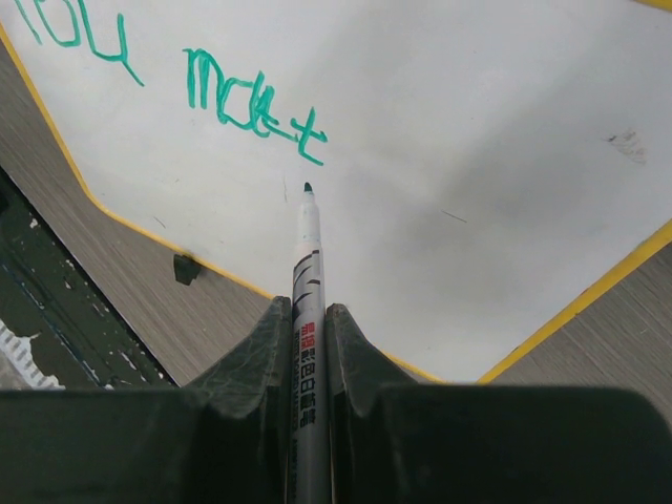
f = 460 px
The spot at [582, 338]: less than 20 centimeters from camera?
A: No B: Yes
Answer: A
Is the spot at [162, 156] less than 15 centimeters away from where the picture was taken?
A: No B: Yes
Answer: A
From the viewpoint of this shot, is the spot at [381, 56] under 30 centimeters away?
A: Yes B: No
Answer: A
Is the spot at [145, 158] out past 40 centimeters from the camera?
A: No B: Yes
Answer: A
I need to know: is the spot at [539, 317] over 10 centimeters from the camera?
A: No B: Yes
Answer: B
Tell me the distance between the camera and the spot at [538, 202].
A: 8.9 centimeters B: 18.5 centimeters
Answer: B
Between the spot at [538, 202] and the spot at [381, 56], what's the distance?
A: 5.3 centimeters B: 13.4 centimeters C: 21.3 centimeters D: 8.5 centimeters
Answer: D
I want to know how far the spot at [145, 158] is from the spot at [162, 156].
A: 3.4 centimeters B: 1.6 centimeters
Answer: B
